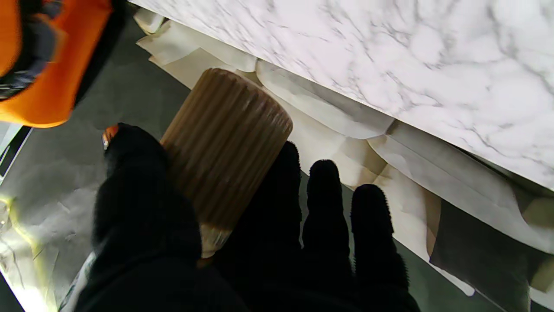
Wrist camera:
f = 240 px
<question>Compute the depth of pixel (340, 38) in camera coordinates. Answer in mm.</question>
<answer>290</answer>
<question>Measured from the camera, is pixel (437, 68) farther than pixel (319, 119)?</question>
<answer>no</answer>
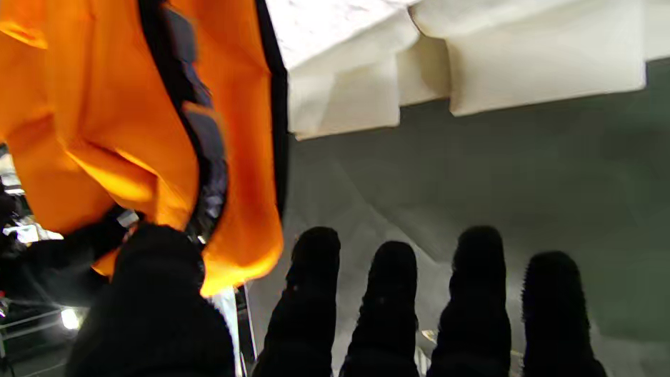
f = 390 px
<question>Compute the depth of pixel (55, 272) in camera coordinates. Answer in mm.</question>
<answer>290</answer>
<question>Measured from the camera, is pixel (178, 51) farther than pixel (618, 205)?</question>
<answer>no</answer>
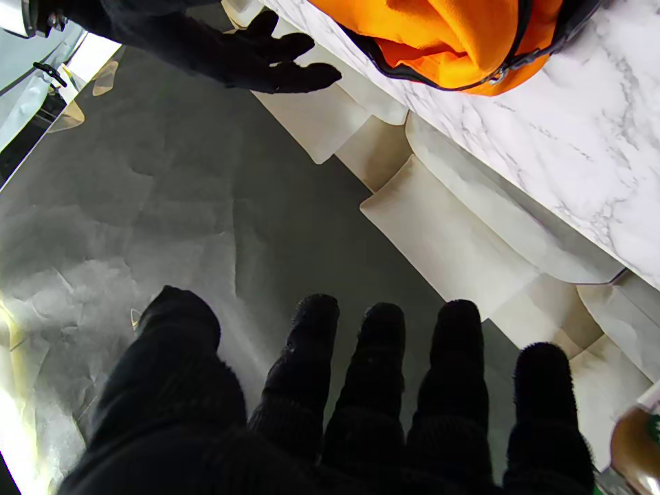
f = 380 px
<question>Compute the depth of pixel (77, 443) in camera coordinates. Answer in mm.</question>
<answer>800</answer>
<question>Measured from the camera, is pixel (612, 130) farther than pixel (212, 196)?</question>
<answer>no</answer>
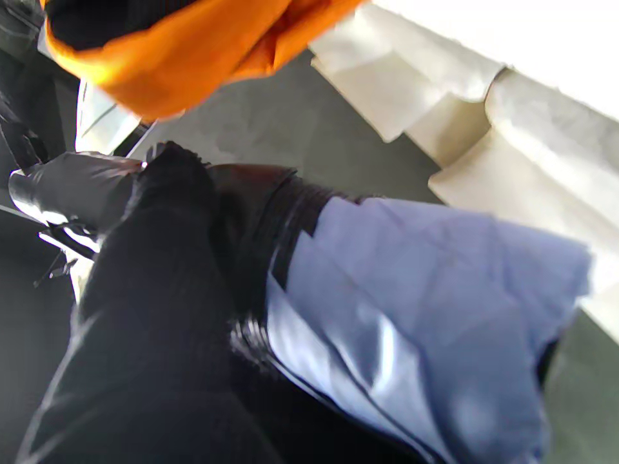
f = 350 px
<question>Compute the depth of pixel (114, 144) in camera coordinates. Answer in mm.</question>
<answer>1466</answer>
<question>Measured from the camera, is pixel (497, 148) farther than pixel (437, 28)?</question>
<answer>yes</answer>
